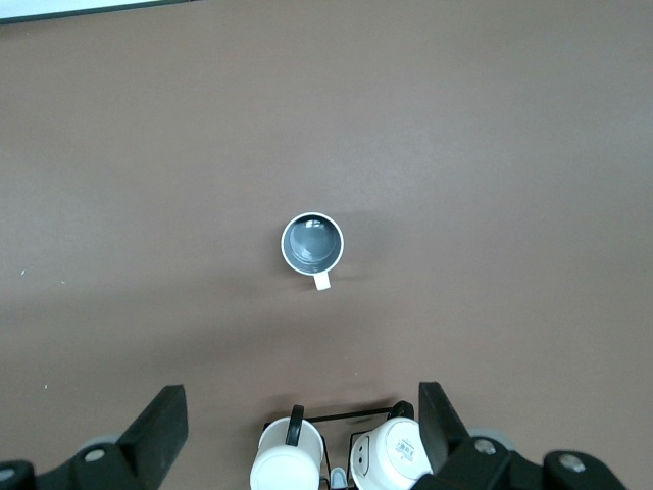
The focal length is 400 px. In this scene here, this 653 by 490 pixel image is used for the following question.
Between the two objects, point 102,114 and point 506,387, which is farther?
point 506,387

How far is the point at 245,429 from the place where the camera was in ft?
2.076

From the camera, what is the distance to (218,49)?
0.586 meters

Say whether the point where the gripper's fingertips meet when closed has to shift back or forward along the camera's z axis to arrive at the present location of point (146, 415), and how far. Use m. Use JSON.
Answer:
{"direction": "back", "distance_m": 0.039}

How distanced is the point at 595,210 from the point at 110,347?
79.3cm

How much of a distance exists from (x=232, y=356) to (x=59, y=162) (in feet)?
1.304

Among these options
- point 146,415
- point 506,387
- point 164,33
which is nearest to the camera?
point 146,415

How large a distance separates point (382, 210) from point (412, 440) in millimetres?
321

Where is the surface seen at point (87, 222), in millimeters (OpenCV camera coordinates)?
(-373, -38, 604)

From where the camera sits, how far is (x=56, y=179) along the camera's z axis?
0.597 m

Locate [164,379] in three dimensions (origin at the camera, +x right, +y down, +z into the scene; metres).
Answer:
(-0.262, 0.211, 0.625)

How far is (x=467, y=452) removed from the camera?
4.04 inches

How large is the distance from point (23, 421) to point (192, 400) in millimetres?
271

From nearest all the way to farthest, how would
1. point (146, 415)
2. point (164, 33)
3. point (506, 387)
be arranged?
point (146, 415)
point (164, 33)
point (506, 387)

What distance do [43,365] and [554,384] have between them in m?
0.820

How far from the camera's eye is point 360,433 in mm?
634

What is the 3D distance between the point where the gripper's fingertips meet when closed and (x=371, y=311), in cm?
46.6

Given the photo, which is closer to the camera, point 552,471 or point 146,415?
point 552,471

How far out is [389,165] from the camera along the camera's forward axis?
0.604m

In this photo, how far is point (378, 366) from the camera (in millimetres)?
628

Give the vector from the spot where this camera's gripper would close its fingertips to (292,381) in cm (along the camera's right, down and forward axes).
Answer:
(-4.8, 15.5, 46.4)

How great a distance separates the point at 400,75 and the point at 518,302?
0.399 metres

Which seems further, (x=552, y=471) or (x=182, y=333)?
(x=182, y=333)

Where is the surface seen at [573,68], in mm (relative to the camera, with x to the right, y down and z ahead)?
(373, -271, 595)

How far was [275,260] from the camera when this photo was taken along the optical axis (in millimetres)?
613

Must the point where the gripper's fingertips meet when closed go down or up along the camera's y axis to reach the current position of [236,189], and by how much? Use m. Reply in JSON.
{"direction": "up", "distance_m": 0.147}

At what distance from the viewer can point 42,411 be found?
24.64 inches
